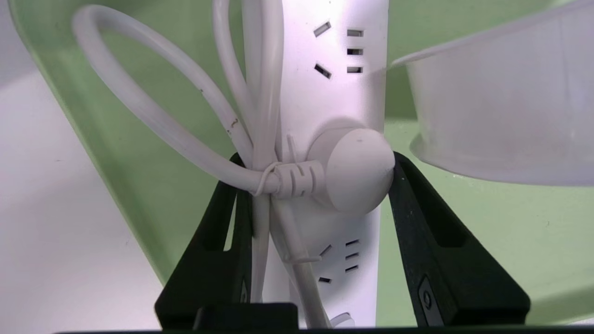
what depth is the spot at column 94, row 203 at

Its depth is about 17.4 cm.

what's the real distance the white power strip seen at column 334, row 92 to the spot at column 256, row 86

Somewhere around 3.0 cm.

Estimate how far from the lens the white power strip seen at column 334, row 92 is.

Close to 11.6 cm.

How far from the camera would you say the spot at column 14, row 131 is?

16.6 cm, roughly.

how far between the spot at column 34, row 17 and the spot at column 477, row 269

About 21.2 cm.

